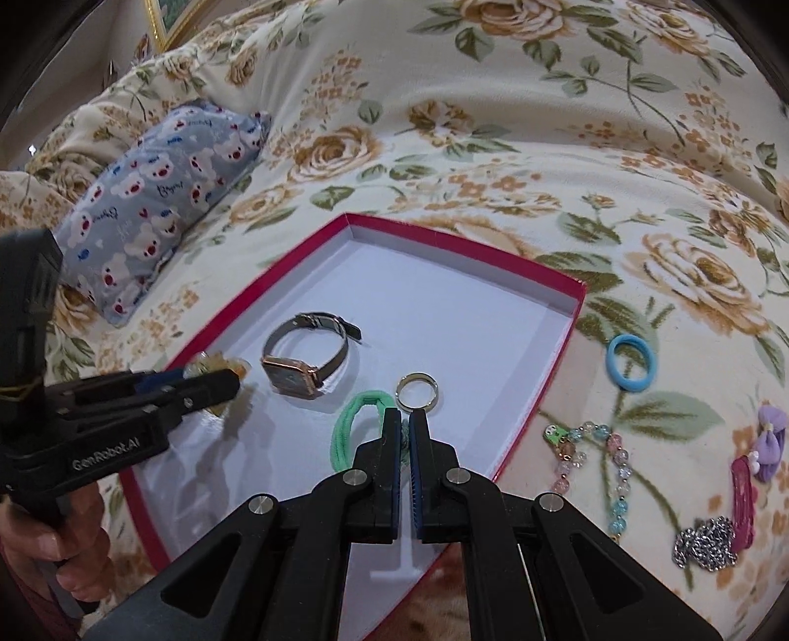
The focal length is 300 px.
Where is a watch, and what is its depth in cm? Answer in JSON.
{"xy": [291, 377], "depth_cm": 16.1}
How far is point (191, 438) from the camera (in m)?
0.161
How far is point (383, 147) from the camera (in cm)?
39.6
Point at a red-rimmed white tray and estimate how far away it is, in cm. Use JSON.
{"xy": [472, 314], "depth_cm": 18.4}
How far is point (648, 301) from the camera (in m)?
0.160
